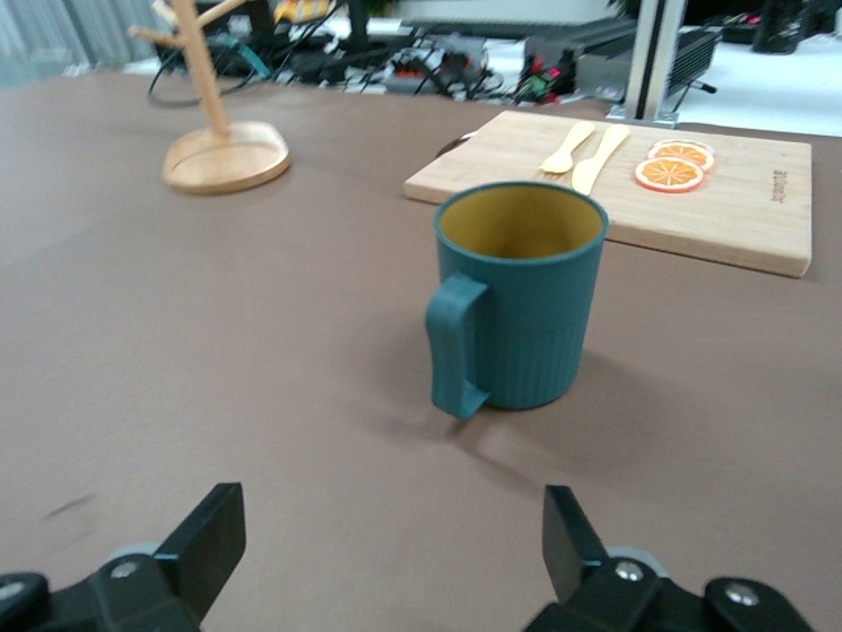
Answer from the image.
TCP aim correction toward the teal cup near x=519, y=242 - 2.5 in right, 3.8 in up
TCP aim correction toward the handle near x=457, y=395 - 1.0 in right, 0.8 in up
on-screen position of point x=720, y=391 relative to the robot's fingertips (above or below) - above
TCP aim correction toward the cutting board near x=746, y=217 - 10.2 in right, 4.8 in up
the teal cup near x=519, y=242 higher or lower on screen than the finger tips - higher
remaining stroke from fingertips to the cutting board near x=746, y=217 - 9.5 in
